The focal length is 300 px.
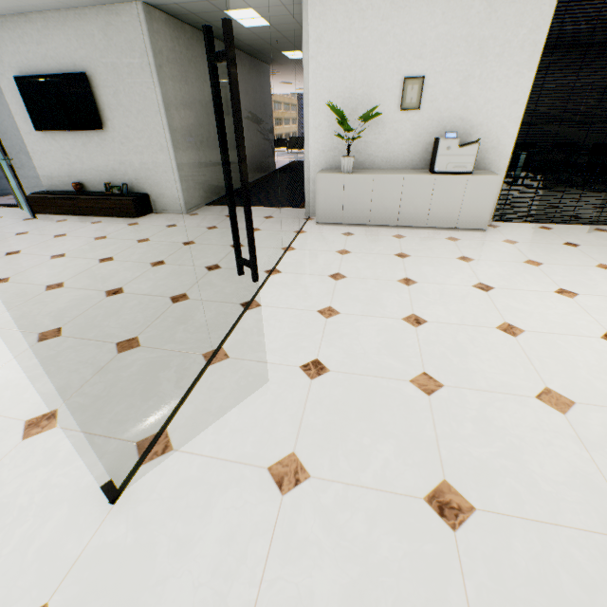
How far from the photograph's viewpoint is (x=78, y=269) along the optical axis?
3688 millimetres

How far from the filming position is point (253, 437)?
1683mm

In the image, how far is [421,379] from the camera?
6.66 ft

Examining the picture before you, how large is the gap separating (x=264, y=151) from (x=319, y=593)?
34.4 ft

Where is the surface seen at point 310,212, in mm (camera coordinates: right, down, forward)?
(129, -1644, 5508)

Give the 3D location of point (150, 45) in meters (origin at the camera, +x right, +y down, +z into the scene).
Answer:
(-2.31, -3.90, 4.58)

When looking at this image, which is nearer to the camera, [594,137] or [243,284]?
[243,284]

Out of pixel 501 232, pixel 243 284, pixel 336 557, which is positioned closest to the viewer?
pixel 336 557

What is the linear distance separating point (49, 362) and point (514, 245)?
525cm

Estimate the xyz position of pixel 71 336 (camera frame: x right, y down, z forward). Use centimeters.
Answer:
(-193, 27, 253)

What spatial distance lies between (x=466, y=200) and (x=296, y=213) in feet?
9.29

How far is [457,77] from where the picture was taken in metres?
4.16

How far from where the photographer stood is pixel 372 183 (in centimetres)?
458

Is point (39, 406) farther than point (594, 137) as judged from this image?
No

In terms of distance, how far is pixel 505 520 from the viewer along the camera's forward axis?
1.32 m

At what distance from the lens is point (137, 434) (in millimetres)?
1711

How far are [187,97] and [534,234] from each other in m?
6.28

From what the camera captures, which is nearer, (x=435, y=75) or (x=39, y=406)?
(x=39, y=406)

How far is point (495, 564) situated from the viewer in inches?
46.7

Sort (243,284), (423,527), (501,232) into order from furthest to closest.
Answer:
1. (501,232)
2. (243,284)
3. (423,527)

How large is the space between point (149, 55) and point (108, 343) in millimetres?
4749

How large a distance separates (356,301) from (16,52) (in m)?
6.99

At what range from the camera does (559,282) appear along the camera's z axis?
10.5ft
